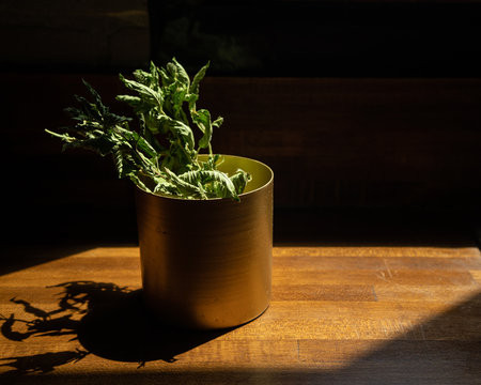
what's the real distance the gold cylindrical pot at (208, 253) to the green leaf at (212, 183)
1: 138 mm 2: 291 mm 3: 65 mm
3
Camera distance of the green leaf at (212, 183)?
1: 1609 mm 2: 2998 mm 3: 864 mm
3
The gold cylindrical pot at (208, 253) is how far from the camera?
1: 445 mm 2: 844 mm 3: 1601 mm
2
